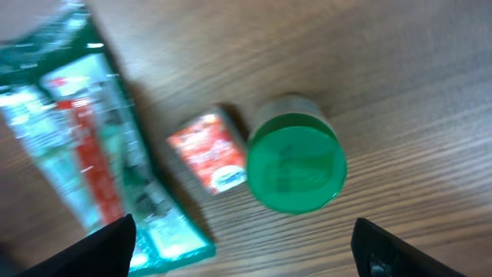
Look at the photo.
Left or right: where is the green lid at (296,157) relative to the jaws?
Right!
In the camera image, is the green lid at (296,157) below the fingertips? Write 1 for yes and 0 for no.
0.
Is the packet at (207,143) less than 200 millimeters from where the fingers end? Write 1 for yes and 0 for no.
1
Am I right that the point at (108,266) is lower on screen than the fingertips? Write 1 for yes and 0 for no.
1.
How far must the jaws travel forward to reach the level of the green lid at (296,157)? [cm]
Close to 6 centimeters.
